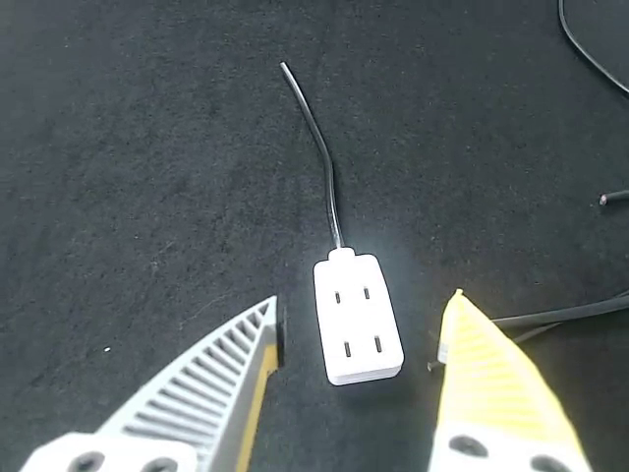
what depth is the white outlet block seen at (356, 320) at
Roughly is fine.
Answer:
7 inches.
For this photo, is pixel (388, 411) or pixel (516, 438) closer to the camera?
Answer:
Pixel (516, 438).
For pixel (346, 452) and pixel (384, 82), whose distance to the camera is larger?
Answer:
Pixel (384, 82).
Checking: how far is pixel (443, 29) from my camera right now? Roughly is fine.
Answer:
11 inches.
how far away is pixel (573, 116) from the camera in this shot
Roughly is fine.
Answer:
9 inches.
